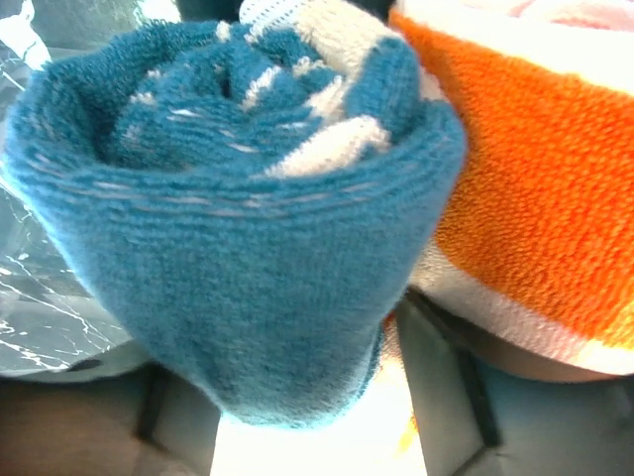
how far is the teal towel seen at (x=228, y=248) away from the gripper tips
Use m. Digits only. 0.087
